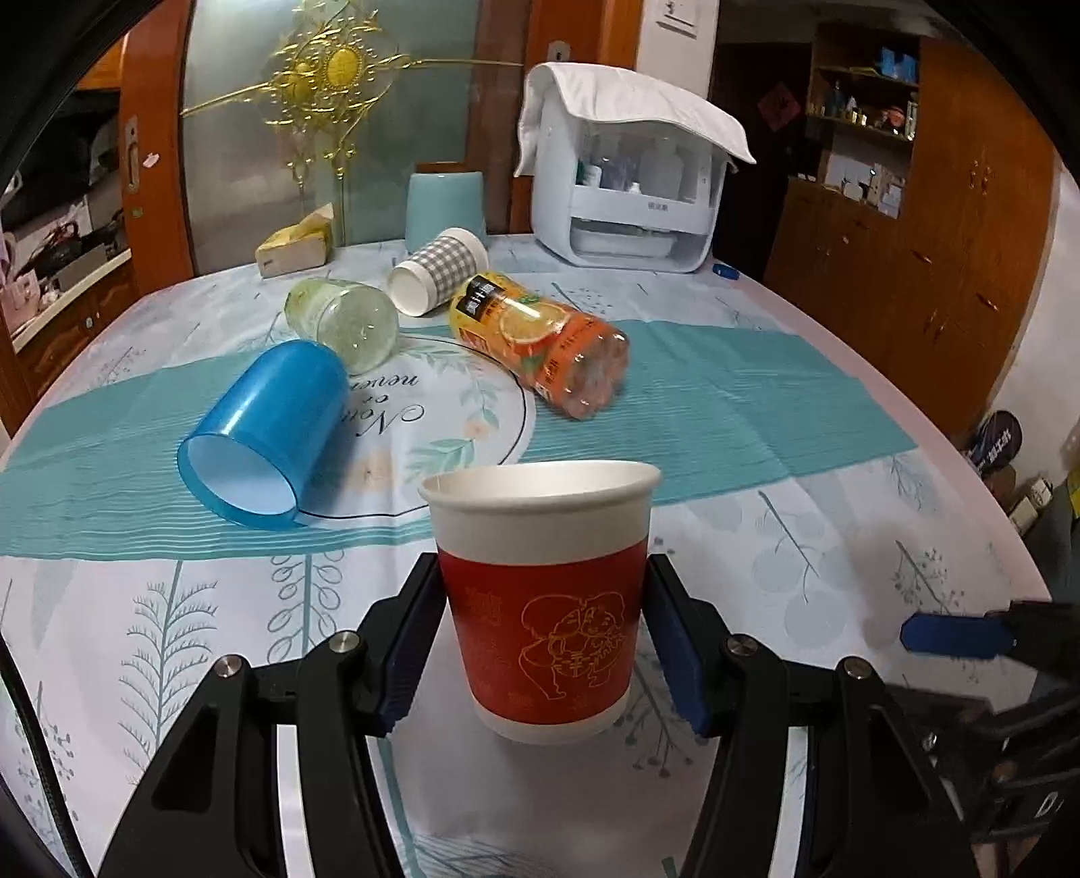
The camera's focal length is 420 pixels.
If this photo were flipped top-to-bottom, would the orange juice bottle near (564, 352) appear to the left or right of the blue plastic cup near (249, 458)?
Answer:
Right.
Which would be the incorrect pick if the instruction was 'take the one on the left in this view', the red paper cup near (541, 547) or the blue plastic cup near (249, 458)?
Answer:
The red paper cup.
If a photographer sorted just the orange juice bottle near (564, 352) and the red paper cup near (541, 547) into near and far layers, would the red paper cup near (541, 547) go in the background or the foreground?
Answer:
The foreground.
Looking from the bottom of the picture upward, is the orange juice bottle near (564, 352) seen earlier than the red paper cup near (541, 547)?
Answer:
No.
If the photo were flipped upside down, which of the orange juice bottle near (564, 352) or the red paper cup near (541, 547) would end up nearer the top edge?
Answer:
The red paper cup.
